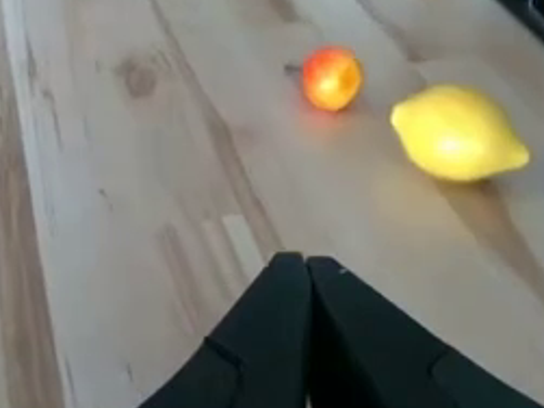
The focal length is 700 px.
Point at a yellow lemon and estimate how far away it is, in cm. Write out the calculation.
Position in the image: (462, 146)
Edge pixels: (410, 160), (503, 113)
Size in pixels = √((503 − 410)² + (160 − 113)²) = 104 px
True size ≈ 4.6 cm
Distance from the camera = focal length × true size ÷ size in pixels = 700 × 4.6 ÷ 104 = 31.0 cm
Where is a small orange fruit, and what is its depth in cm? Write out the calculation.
Position in the image: (332, 74)
Edge pixels: (331, 48), (331, 109)
Size in pixels = 109 − 48 = 61 px
True size ≈ 3.1 cm
Distance from the camera = focal length × true size ÷ size in pixels = 700 × 3.1 ÷ 61 = 35.6 cm
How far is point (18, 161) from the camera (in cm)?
33.3
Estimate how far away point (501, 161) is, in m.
0.320
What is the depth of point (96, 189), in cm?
32.3
